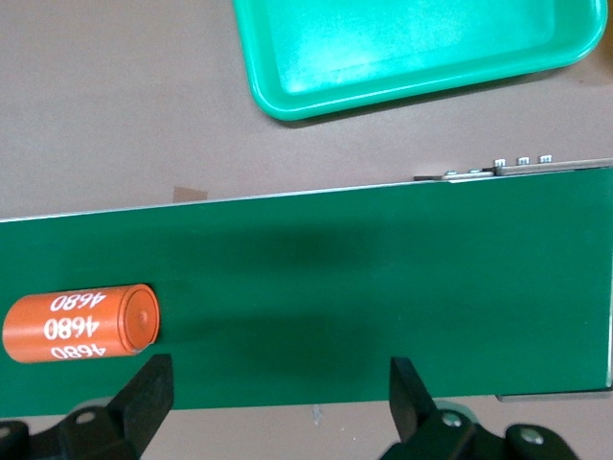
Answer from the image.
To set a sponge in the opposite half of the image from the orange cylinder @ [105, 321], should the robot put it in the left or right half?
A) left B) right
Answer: B) right
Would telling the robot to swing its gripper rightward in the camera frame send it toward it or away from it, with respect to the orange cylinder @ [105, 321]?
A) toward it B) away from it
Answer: B) away from it
